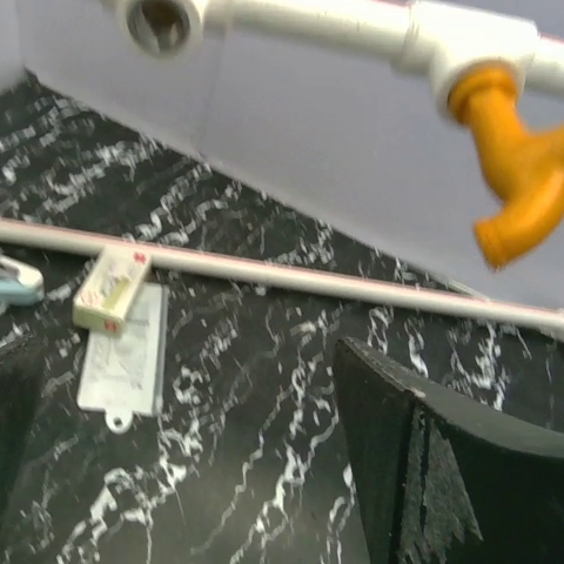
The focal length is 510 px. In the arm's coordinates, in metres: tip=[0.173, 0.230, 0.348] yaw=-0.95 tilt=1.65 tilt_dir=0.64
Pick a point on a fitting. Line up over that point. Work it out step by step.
Fitting: pixel (463, 38)
Where the gripper would land: below the picture
Gap right in the picture ~ 0.120 m
Gap up in the picture ~ 0.156 m
Picture right, in the arm's axes = (cos(yaw), sin(yaw)) = (cos(-0.95), sin(-0.95)) = (0.582, -0.813)
Picture up, in the arm's axes = (-sin(yaw), cos(yaw)) = (0.813, 0.582)
Move = gap right * picture right + gap up * picture up = 0.120 * (0.582, -0.813) + 0.156 * (0.813, 0.582) = (0.197, -0.007) m
New position = tip + move = (0.173, 0.230) + (0.197, -0.007) = (0.370, 0.223) m
Distance to move = sqrt(0.197**2 + (-0.007)**2) = 0.197 m
Lined up to begin with (within 0.02 m)? 0.197 >= 0.02, so no
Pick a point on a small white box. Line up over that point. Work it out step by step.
Small white box: pixel (118, 276)
Where the gripper would land: below the picture
Gap right in the picture ~ -0.050 m
Gap up in the picture ~ 0.316 m
Picture right, in the arm's axes = (cos(yaw), sin(yaw)) = (cos(-0.95), sin(-0.95)) = (0.582, -0.813)
Picture up, in the arm's axes = (-sin(yaw), cos(yaw)) = (0.813, 0.582)
Move = gap right * picture right + gap up * picture up = -0.050 * (0.582, -0.813) + 0.316 * (0.813, 0.582) = (0.228, 0.225) m
New position = tip + move = (0.173, 0.230) + (0.228, 0.225) = (0.401, 0.455) m
Distance to move = sqrt(0.228**2 + 0.225**2) = 0.320 m
Lined up to begin with (within 0.02 m)? 0.320 >= 0.02, so no
